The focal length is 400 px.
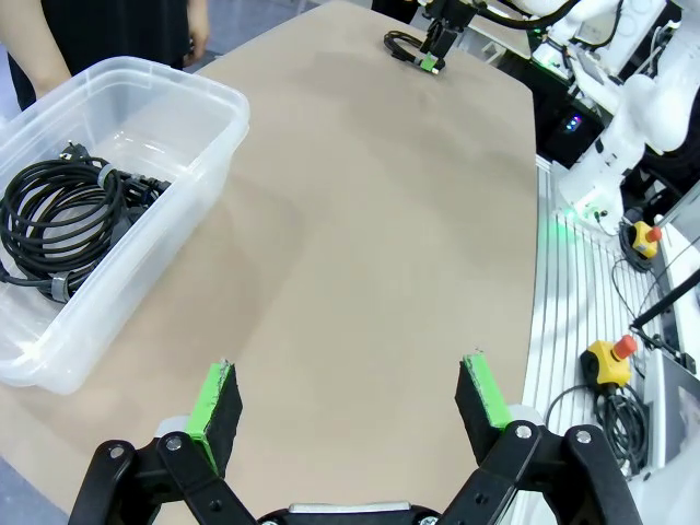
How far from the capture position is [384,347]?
1.257 ft

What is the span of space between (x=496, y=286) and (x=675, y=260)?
0.930m

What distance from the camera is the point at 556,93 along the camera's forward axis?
5.518 feet

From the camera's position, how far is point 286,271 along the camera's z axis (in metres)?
0.399

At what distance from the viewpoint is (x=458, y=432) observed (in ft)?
1.157

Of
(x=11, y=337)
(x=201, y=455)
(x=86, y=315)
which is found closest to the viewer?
(x=201, y=455)

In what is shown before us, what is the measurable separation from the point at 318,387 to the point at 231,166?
0.926 ft

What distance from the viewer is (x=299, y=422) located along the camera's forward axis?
0.318 m

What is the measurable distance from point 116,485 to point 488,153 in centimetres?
69.8

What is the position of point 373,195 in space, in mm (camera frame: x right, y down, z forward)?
(31, -93, 498)

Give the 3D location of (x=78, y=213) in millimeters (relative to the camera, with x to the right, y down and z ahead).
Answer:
(-288, -58, 350)

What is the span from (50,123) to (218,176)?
0.653 ft

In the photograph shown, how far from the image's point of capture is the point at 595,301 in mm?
752

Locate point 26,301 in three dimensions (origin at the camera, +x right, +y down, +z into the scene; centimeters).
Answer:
(-30.5, 3.1, 28.6)

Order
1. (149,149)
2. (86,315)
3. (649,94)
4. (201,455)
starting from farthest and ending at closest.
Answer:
(649,94) → (149,149) → (86,315) → (201,455)

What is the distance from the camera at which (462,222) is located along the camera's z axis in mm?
522

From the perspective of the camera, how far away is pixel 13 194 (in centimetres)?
27.6

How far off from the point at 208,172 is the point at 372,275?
8.03 inches

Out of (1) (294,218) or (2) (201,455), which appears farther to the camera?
(1) (294,218)

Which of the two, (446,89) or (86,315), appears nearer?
(86,315)

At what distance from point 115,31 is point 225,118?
38.3cm

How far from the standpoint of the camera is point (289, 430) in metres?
0.312

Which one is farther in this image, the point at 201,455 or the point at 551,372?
the point at 551,372
